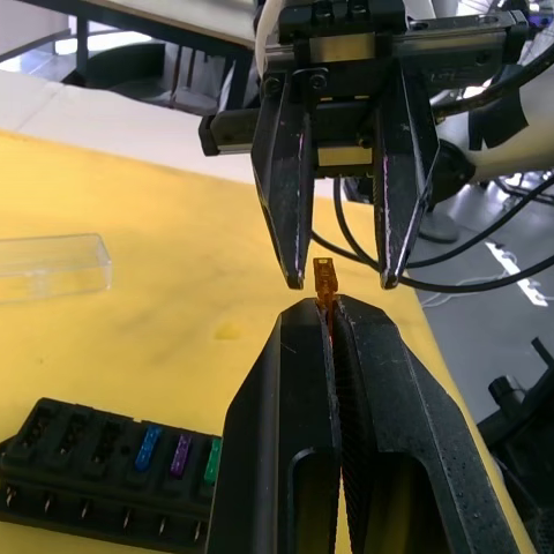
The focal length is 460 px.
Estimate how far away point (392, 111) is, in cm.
13.1
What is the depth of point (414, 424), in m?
0.062
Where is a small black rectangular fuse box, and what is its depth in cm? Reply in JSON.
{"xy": [87, 472], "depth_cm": 18.8}
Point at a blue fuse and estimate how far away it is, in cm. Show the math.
Pixel: (154, 433)
Edge pixels: (139, 471), (155, 425)
Apparent span = sqrt((155 - 139)**2 + (471 - 425)**2) = 49 px
Physical span ~ 2.2 cm
Depth = focal length * physical span / apparent span = 460 * 2.2 / 49 = 20.7 cm
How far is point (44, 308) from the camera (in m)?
0.297
